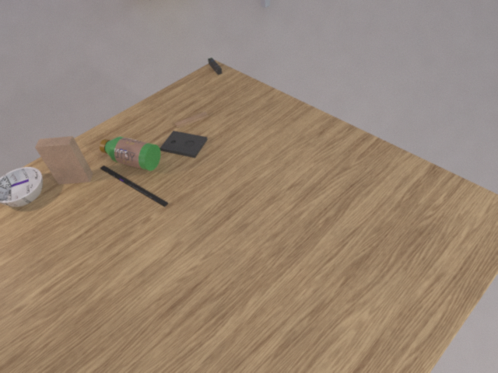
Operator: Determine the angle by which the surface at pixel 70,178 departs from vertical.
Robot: About 0°.
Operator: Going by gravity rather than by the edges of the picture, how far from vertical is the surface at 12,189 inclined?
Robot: About 89°.
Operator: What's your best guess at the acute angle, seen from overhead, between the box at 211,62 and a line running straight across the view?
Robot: About 64°.
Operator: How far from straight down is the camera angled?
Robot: About 43°.
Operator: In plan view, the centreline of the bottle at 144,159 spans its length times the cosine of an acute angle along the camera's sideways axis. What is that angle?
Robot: About 23°.
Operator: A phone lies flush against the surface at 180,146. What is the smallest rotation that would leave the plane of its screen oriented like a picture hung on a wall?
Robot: About 89°.
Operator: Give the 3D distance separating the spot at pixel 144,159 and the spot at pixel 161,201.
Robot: About 10 cm.
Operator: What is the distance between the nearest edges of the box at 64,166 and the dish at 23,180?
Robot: About 2 cm.
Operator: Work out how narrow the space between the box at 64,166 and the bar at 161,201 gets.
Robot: About 2 cm.
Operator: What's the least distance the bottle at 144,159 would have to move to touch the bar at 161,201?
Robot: About 2 cm.
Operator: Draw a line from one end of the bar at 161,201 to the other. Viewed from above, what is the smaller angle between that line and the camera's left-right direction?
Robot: About 37°.
